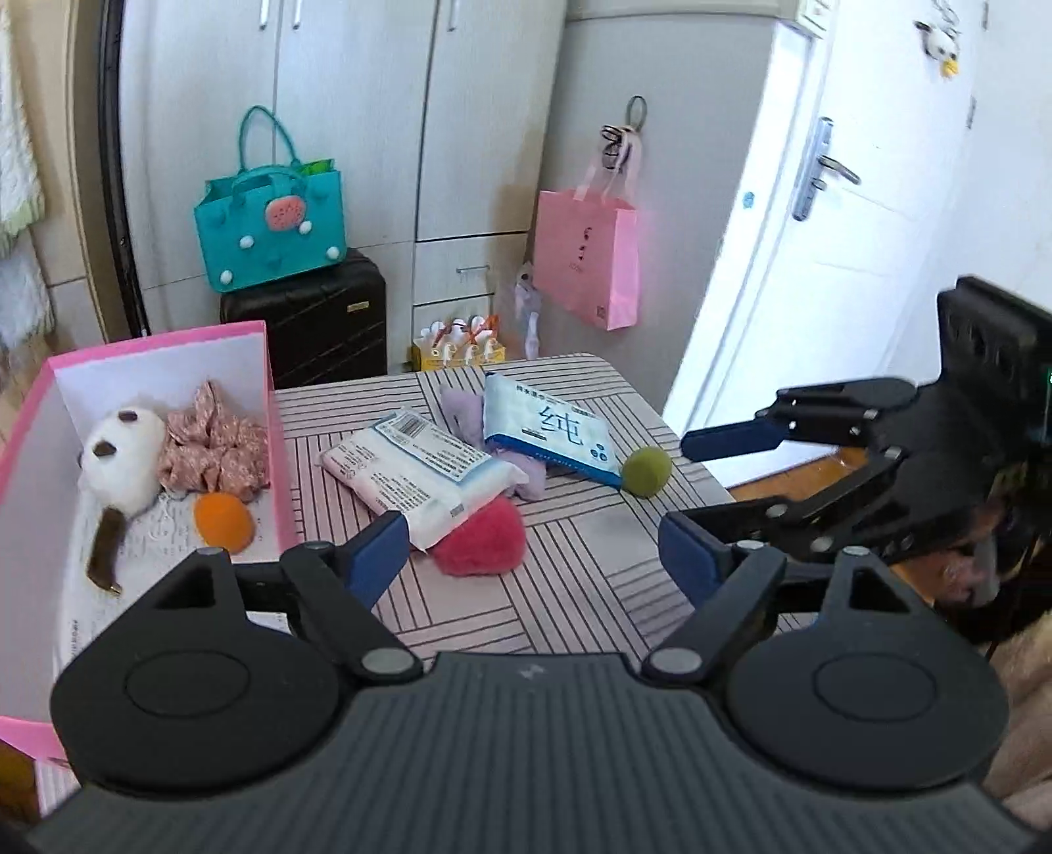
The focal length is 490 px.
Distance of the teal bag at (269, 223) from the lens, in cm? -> Maybe 77.4 centimetres.
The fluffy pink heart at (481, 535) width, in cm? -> 6.1 centimetres
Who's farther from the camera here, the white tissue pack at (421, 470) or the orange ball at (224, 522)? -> Probably the white tissue pack.
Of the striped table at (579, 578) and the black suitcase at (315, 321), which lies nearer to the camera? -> The striped table, I think.
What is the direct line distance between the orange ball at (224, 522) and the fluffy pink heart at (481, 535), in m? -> It's about 0.174 metres.
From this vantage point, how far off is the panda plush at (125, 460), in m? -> Roughly 0.261 metres.
